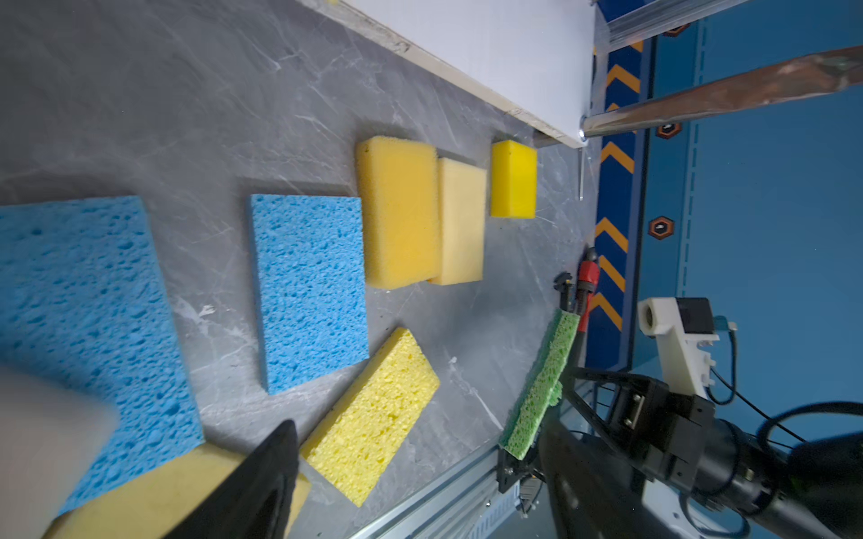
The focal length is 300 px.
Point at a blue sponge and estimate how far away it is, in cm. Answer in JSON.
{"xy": [307, 231], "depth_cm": 20.4}
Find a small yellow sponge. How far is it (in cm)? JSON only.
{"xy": [352, 444], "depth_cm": 24.0}
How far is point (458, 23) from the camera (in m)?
0.220
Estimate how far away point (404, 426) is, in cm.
27.8
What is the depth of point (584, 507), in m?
0.074
